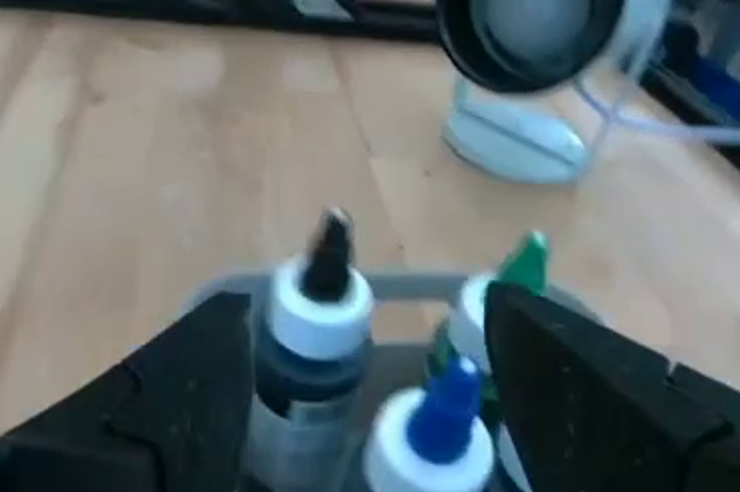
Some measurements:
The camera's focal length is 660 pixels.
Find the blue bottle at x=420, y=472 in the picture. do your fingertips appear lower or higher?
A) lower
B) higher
B
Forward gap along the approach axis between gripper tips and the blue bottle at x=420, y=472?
0.6 inches.
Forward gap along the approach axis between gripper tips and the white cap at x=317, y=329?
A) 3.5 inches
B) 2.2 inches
B
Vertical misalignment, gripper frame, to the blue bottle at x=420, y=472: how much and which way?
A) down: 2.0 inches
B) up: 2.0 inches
A
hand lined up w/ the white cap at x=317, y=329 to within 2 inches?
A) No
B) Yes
B
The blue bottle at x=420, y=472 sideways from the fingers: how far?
Right: 0.5 inches.
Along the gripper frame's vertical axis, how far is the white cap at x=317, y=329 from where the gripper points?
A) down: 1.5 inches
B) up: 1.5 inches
A
